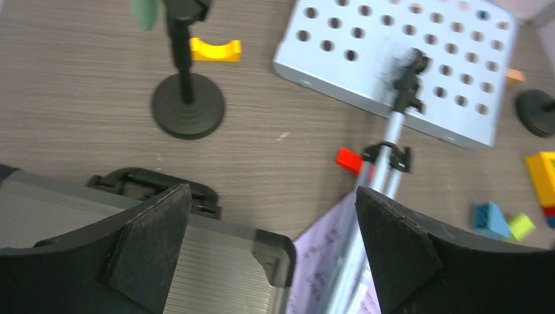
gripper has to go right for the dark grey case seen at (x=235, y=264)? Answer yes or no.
No.
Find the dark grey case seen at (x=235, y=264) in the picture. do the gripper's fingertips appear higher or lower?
Higher.
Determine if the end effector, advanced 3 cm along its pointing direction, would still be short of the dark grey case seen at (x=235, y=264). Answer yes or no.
No.
